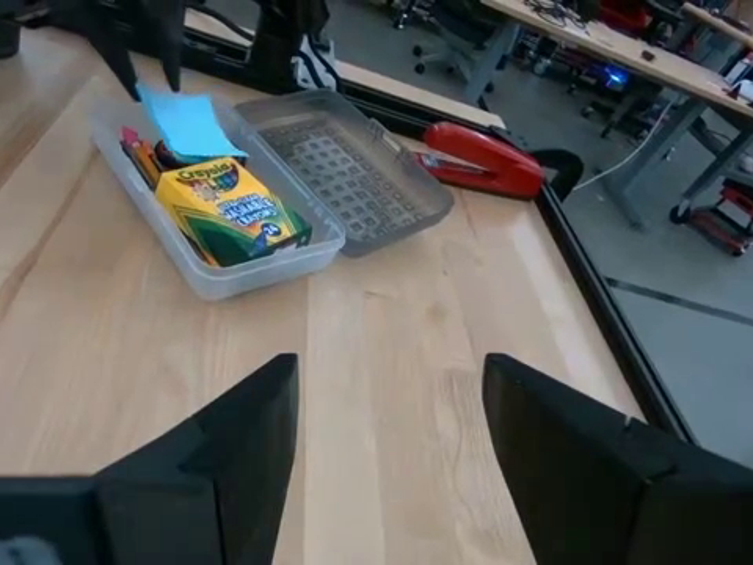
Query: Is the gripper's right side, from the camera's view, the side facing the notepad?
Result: No.
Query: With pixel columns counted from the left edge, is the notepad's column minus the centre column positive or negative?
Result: Negative.
